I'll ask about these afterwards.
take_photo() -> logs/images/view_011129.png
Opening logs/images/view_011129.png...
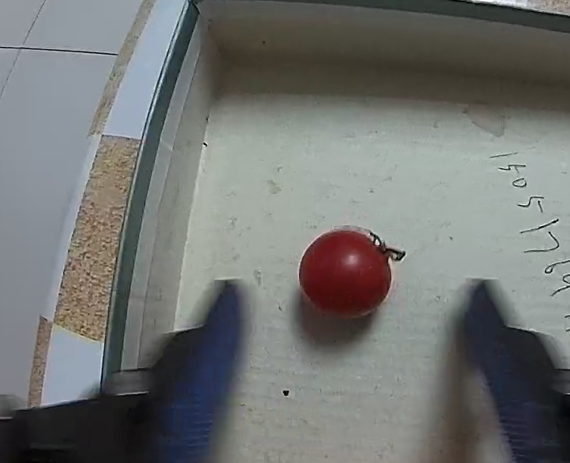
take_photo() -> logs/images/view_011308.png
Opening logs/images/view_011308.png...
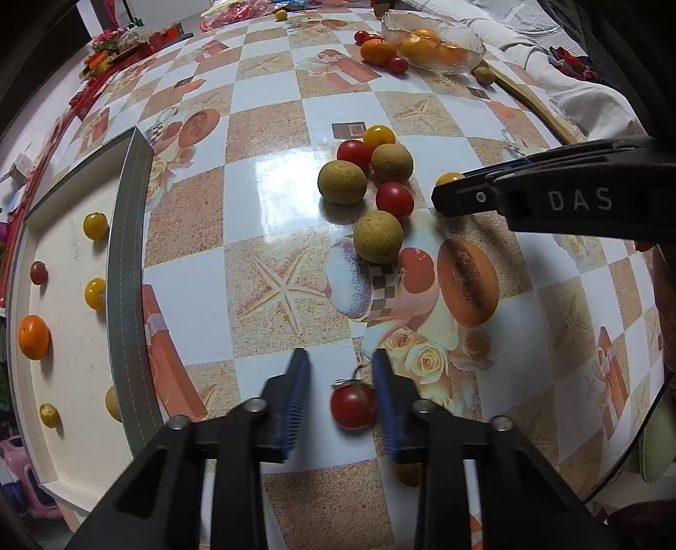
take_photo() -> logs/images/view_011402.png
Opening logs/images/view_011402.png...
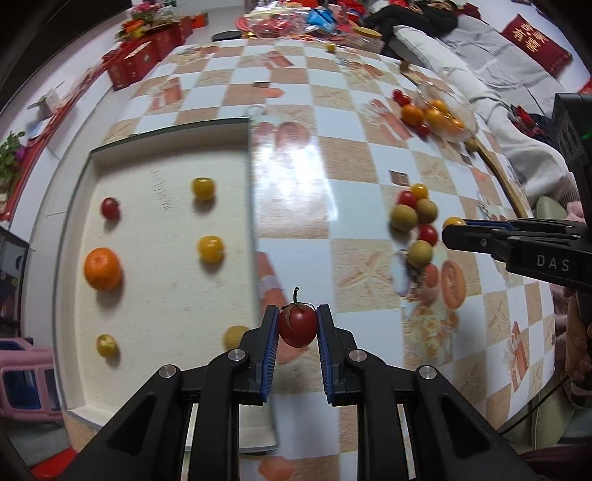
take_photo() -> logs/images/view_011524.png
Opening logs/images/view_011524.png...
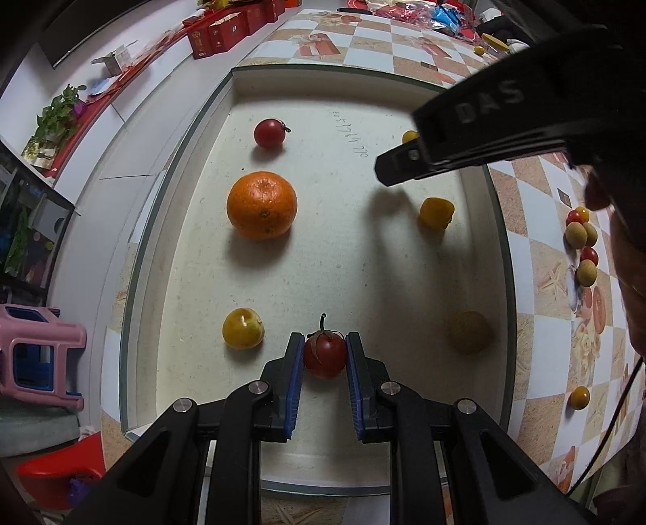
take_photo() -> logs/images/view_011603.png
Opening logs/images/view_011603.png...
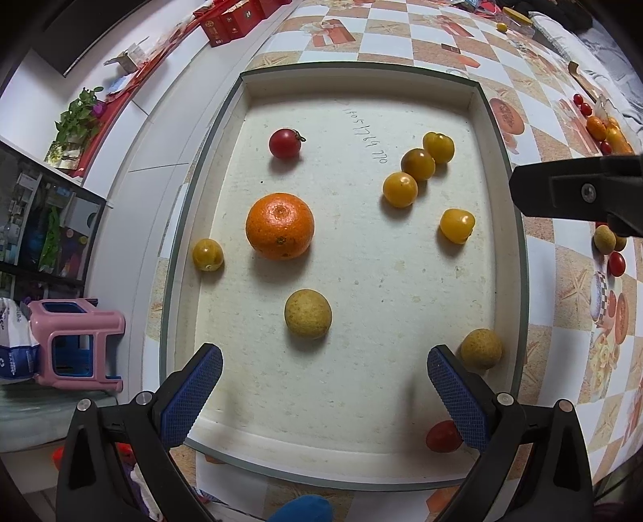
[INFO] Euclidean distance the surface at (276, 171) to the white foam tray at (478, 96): 18.1cm
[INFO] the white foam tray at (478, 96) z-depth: 13.6cm
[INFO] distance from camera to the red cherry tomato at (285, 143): 14.9cm
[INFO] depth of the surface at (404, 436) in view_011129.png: 12.1cm
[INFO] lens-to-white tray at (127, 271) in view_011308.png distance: 12.1cm
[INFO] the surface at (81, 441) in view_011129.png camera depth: 7.1cm
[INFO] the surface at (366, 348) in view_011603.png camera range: 13.9cm
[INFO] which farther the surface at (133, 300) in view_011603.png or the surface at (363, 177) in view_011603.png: the surface at (133, 300) in view_011603.png
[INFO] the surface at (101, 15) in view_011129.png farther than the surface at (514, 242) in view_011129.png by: 74.6cm
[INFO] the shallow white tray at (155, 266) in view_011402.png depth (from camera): 17.2cm
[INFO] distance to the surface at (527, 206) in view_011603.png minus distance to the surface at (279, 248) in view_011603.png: -6.2cm
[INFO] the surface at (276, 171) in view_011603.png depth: 16.6cm
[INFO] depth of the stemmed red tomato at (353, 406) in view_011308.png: 10.9cm
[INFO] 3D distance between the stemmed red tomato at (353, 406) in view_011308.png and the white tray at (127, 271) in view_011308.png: 15.1cm
